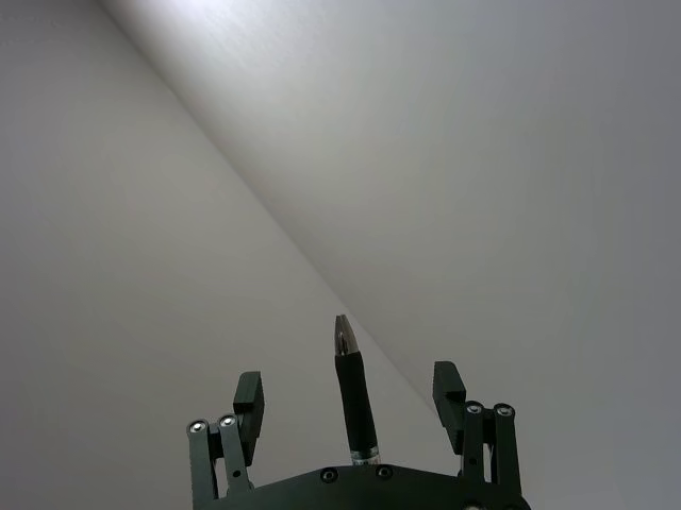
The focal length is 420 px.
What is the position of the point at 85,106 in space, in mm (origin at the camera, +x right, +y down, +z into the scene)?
(-533, -314, 875)

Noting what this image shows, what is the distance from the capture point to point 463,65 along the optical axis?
1.041 feet

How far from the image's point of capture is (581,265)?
0.35 meters

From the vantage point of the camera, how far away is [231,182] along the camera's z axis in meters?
0.91

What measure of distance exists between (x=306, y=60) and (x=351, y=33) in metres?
0.09

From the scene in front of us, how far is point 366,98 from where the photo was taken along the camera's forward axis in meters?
0.42

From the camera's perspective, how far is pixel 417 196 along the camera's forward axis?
46.0 cm

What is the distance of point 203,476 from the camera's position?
0.13 m

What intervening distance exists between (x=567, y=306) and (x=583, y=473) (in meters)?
0.28

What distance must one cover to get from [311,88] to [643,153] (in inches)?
13.64

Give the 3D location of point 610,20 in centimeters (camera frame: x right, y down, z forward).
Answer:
(15.1, -13.1, 23.1)

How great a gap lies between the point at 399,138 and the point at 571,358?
11.13 inches

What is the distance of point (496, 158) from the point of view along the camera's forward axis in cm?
34.7

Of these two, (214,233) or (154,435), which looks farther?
(214,233)

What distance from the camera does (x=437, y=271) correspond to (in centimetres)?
51.9

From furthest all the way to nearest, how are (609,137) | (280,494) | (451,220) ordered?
(451,220), (609,137), (280,494)

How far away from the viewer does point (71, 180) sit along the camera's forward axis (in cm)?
81.0

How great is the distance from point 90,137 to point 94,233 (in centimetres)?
21.7

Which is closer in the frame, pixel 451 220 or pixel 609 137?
pixel 609 137

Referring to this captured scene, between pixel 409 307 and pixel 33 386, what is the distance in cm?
61.3

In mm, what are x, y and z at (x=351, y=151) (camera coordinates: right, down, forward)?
(16, -126, 506)

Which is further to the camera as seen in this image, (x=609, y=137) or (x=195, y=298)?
(x=195, y=298)

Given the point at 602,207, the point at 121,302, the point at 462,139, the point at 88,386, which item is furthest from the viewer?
the point at 121,302
